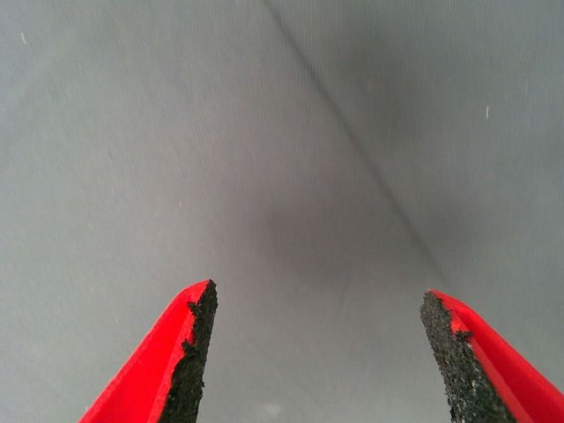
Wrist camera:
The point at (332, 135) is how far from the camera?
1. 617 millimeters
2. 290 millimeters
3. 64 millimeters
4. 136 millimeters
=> 4
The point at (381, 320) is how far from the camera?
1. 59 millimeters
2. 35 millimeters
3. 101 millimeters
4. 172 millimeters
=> 4
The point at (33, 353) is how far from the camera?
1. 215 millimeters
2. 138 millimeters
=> 1
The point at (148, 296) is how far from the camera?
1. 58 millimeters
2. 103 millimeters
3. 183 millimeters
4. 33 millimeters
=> 3
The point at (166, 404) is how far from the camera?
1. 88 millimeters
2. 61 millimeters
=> 2
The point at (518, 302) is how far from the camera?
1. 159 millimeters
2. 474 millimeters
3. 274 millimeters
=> 1
